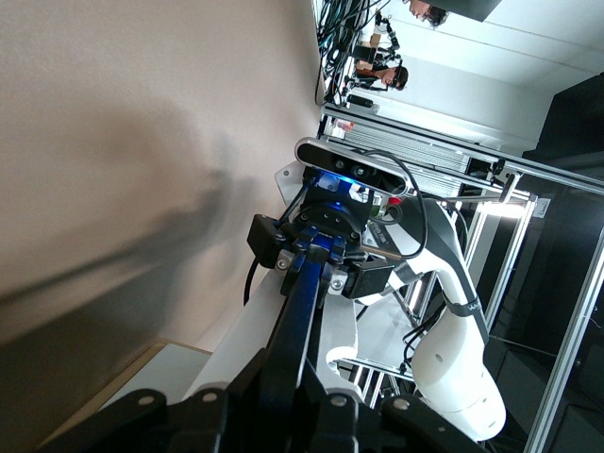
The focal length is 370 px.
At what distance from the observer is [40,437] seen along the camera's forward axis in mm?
249

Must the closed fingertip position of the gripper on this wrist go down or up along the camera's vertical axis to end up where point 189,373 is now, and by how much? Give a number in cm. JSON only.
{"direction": "down", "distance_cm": 8.1}

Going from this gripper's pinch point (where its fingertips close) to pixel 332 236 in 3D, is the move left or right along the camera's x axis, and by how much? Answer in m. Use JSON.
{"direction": "right", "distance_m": 0.032}

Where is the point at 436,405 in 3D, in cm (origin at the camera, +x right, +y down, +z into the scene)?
(23.9, 31.8, 66.1)

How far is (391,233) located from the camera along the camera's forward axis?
527 millimetres

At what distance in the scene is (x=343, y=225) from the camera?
302mm

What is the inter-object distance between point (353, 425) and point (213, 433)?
0.123 feet

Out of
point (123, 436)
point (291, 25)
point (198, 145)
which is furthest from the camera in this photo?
point (291, 25)

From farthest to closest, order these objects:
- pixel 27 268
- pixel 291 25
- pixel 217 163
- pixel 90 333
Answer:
pixel 291 25 → pixel 217 163 → pixel 90 333 → pixel 27 268

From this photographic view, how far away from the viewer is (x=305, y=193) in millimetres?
337

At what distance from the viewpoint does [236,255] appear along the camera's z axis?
0.681 m

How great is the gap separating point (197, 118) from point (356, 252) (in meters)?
0.206

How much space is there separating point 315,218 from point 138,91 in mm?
160

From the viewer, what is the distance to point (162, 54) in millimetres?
268

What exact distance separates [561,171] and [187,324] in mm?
1449

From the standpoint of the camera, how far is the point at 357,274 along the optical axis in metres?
0.259

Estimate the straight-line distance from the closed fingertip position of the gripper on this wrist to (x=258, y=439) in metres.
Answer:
0.063

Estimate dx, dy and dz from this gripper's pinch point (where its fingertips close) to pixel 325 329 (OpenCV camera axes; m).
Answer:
(0.021, -0.010, 0.030)

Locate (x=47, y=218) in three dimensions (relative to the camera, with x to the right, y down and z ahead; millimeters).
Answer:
(-143, -7, 202)

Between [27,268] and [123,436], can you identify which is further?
[27,268]

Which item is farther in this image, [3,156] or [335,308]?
[335,308]

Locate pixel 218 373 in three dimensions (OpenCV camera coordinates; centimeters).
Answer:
(-3.4, 5.6, 14.4)

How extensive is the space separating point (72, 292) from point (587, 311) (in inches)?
71.80

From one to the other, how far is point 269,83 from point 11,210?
0.467 m

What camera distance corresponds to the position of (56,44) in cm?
17.7

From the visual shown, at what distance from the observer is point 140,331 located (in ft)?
1.174

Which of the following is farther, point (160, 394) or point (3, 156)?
point (3, 156)
